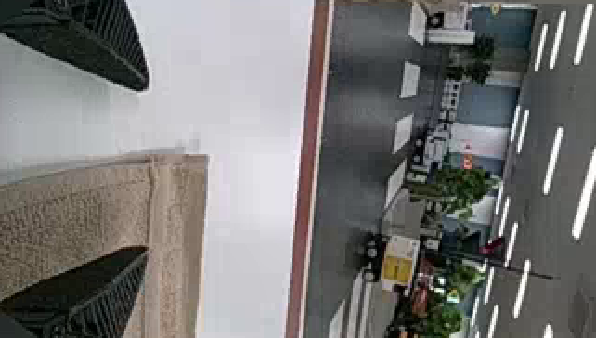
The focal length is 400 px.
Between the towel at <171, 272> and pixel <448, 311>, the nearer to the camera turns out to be the towel at <171, 272>.
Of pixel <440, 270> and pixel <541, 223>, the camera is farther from pixel <440, 270>.
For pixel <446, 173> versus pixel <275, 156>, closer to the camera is pixel <275, 156>.
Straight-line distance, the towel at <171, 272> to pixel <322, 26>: 2.65m.
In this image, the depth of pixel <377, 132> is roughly 5.11m.
